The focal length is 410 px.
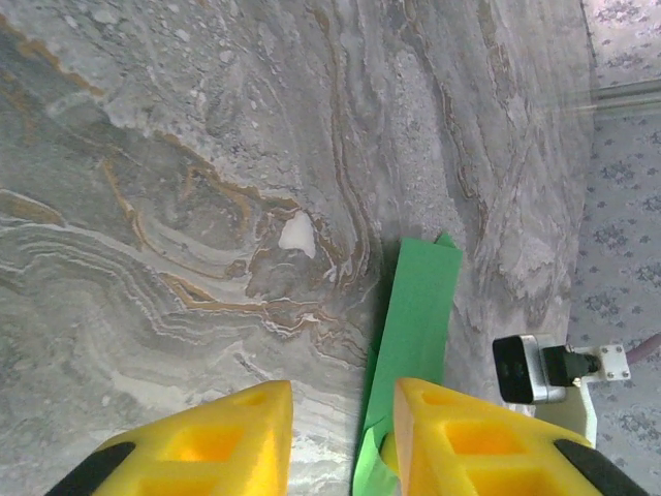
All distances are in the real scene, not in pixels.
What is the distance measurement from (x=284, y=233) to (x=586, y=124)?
0.614m

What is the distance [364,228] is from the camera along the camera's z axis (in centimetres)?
20.4

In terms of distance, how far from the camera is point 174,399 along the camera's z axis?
0.436 feet

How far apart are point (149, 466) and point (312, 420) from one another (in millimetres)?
137

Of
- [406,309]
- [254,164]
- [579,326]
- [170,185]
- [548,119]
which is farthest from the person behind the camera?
[579,326]

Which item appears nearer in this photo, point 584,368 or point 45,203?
point 45,203

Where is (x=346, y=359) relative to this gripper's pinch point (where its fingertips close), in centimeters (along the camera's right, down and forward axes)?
(0.4, 2.0, 10.9)

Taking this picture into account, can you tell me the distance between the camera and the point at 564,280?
1.847 feet

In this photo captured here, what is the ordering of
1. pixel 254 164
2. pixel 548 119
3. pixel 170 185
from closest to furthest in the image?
pixel 170 185
pixel 254 164
pixel 548 119

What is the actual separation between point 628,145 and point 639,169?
0.050 metres

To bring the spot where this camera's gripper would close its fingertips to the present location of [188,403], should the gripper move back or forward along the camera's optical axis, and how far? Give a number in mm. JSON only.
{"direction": "forward", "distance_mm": 44}

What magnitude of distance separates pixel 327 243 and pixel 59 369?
0.361 feet

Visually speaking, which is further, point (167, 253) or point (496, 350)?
point (496, 350)

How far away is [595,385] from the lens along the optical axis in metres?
0.645

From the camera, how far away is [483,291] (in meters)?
0.334

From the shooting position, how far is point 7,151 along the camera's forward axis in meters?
0.096

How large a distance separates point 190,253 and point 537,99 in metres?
0.405

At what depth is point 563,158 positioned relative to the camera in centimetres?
50.7

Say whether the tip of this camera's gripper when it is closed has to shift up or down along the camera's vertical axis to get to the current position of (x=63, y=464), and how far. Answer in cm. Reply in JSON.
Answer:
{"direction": "down", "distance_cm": 2.4}

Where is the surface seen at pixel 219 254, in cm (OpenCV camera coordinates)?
(-4.1, 0.2, 14.2)

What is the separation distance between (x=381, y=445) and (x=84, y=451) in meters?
0.158

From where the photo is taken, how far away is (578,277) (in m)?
0.693

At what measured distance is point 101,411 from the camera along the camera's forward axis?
0.380ft

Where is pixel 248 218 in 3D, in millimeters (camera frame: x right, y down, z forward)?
(-32, -11, 150)

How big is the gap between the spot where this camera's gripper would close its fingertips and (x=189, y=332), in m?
0.066

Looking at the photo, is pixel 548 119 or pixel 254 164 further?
pixel 548 119

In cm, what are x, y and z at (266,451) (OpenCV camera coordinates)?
(-1.1, 3.3, 6.6)
